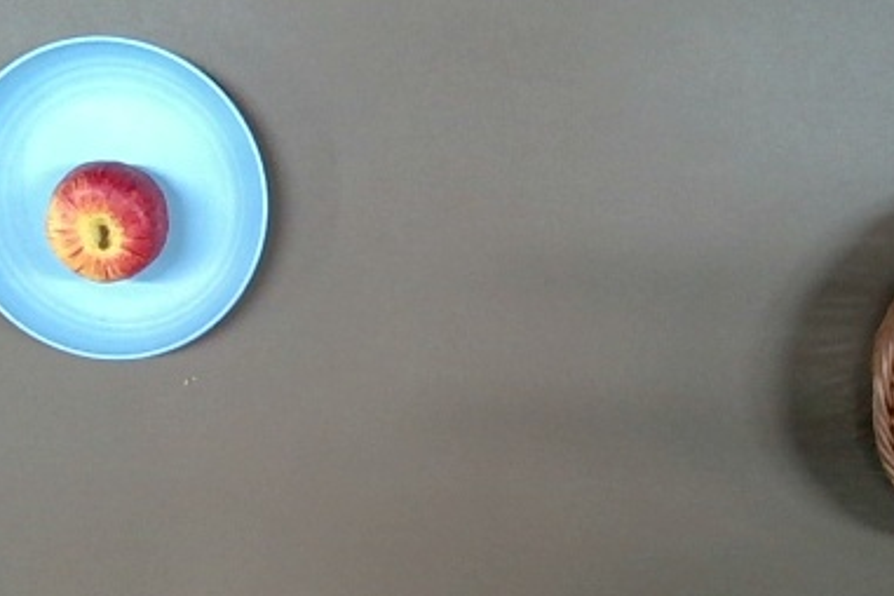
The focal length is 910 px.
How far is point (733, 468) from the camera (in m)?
0.628
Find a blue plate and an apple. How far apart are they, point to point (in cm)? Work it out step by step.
Blue plate: pixel (78, 102), depth ≈ 56.6 cm
Apple: pixel (109, 210), depth ≈ 52.4 cm
Offset in the image plane ≈ 8.1 cm
Depth offset = 56.6 - 52.4 = 4.2 cm
Distance = √(offset in the image plane² + depth offset²) = √(8.1² + 4.2²) = 9.1 cm
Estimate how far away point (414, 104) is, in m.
0.572
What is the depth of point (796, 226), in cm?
59.0
